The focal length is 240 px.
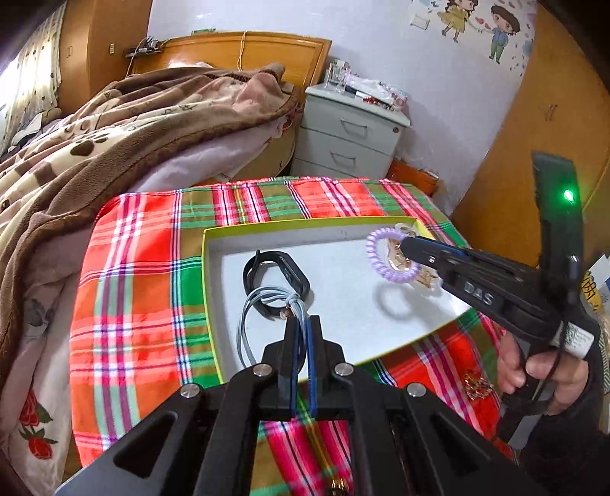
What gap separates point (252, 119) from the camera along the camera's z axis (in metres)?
0.527

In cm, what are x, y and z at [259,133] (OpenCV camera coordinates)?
(-12.0, -36.5, 58.7)

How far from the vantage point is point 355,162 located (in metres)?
0.859

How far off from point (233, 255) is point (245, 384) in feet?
0.593

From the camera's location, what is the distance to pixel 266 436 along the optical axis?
0.136m

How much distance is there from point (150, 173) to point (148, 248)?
0.241m

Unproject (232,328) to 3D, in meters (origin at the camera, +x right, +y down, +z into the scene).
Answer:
(-0.058, 0.056, 0.186)

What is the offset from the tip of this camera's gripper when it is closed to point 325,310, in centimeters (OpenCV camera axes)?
(2.3, 1.0, 8.5)

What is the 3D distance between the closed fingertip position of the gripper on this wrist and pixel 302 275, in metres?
0.089

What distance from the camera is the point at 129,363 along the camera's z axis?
14.1 centimetres

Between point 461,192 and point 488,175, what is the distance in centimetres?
25.4

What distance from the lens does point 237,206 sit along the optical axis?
285mm

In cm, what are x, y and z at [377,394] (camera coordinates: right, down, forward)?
(2.5, 4.3, 6.5)

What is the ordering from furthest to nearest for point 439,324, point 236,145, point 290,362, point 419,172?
point 419,172 → point 236,145 → point 439,324 → point 290,362

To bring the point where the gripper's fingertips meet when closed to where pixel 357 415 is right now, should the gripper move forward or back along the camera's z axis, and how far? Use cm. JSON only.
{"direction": "back", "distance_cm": 7.4}

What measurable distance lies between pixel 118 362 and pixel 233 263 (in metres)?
0.149

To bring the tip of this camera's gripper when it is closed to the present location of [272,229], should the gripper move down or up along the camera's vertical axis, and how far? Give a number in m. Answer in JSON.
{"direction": "up", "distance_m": 0.068}

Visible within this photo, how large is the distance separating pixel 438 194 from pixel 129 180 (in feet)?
4.421

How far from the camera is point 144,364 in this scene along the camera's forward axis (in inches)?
5.73

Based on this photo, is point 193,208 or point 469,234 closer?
point 193,208

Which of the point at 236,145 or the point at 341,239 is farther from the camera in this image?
the point at 236,145

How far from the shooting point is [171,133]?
39.6cm

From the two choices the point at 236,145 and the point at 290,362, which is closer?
the point at 290,362

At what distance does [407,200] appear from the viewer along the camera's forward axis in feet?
1.298

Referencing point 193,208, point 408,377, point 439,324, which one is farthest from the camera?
point 193,208

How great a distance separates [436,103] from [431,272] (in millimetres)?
1245

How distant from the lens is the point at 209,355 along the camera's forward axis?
0.168 meters
